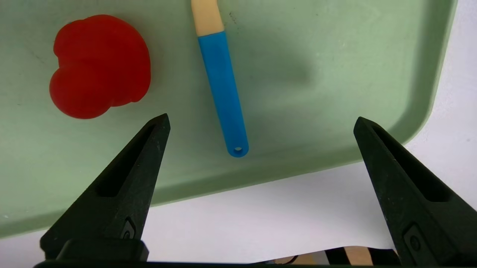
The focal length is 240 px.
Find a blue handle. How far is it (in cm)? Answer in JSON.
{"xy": [212, 43], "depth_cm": 12.2}
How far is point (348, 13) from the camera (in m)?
0.130
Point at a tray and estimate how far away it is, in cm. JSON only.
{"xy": [337, 60], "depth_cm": 14.4}
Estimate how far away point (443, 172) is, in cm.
20.6
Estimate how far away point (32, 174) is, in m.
0.184
